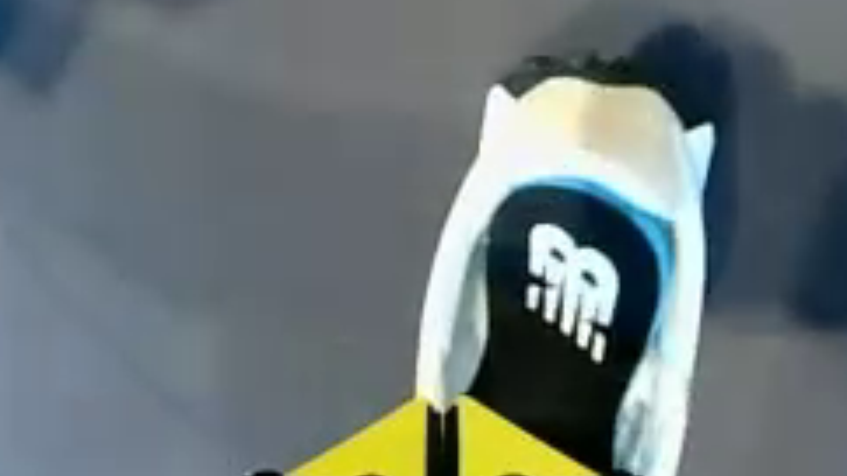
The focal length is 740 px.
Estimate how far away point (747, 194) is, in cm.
29.2
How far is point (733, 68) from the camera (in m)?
0.290
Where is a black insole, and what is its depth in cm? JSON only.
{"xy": [572, 271], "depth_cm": 22.1}
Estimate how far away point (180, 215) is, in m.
0.353
